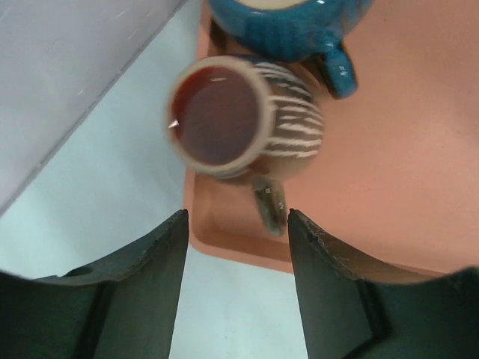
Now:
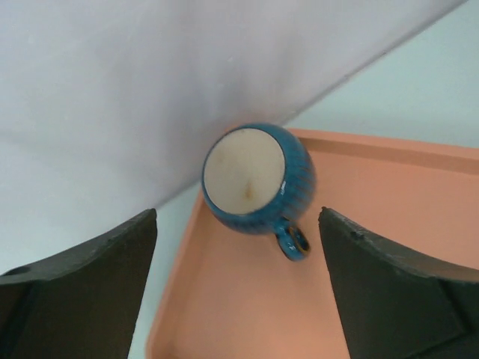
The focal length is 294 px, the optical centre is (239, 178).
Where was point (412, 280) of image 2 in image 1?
on the gripper
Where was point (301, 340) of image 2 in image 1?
[396, 161]
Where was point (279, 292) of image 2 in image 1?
[356, 110]
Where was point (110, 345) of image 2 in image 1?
on the gripper
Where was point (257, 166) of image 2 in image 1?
out of view
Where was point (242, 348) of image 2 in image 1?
[315, 192]
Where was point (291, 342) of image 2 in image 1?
[382, 167]
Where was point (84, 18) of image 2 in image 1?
out of view
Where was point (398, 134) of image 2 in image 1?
out of view
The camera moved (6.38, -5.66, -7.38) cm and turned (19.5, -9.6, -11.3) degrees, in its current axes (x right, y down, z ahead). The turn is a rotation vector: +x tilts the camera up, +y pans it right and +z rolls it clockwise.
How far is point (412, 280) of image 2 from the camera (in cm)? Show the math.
In image 1: it moves with the camera, so can't triangulate
Estimated depth ~ 6.9 cm
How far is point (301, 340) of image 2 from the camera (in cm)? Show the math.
In image 1: (396, 161)
Lens distortion: small
With the camera's turn undone = (396, 161) rotated by (-19.5, 9.6, 11.3) degrees = (469, 311)
Parallax in x = 469 - 301 = 168 px
Pixels from centre = 469 - 239 = 230 px
Depth = (focal length * move right - pixels from centre * move ahead) / parallax = (294 * 6.38 - 230 * (-7.38)) / 168 = (1875.72 - (-1697.4)) / 168 = 3573.12 / 168 = 21.3 cm
